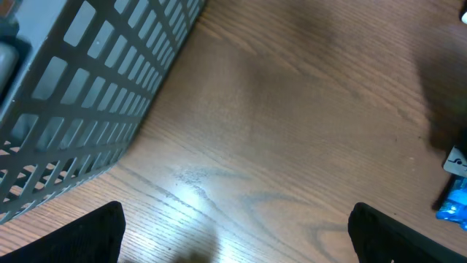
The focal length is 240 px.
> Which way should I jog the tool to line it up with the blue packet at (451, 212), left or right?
Right!
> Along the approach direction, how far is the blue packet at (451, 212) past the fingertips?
196 mm or so.
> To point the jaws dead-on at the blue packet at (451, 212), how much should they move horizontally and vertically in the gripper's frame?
The gripper should go 328 mm right and 195 mm down.
